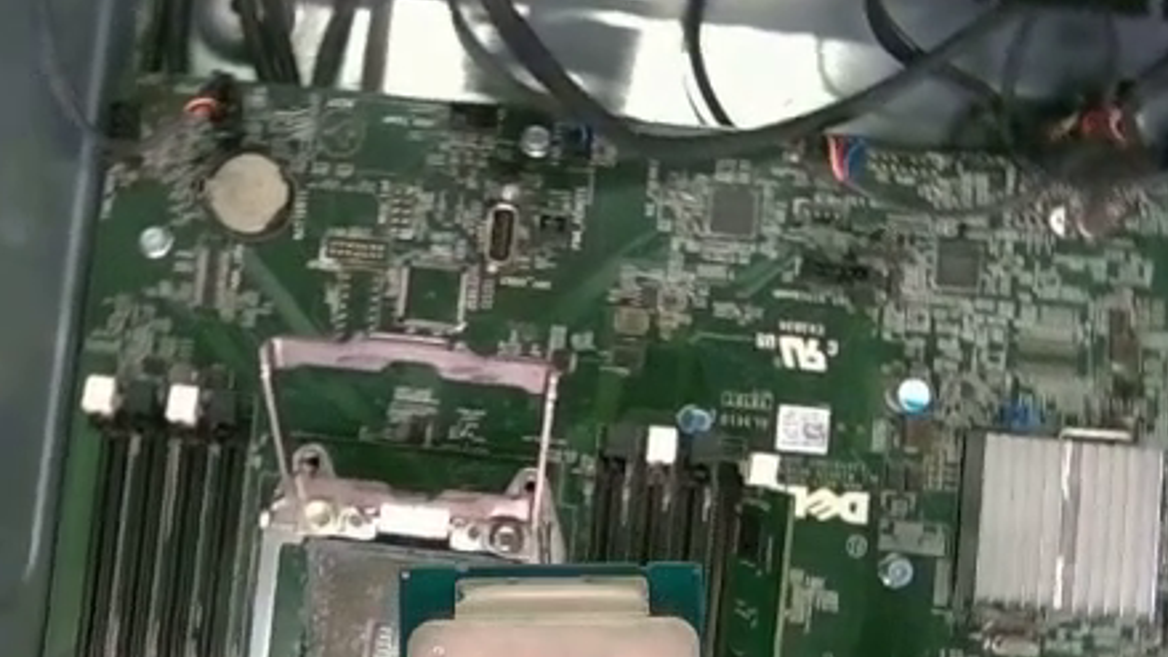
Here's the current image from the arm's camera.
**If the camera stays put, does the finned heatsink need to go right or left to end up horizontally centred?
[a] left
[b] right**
a

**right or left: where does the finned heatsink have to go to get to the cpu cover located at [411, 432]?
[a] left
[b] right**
a

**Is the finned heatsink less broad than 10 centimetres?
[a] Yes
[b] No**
a

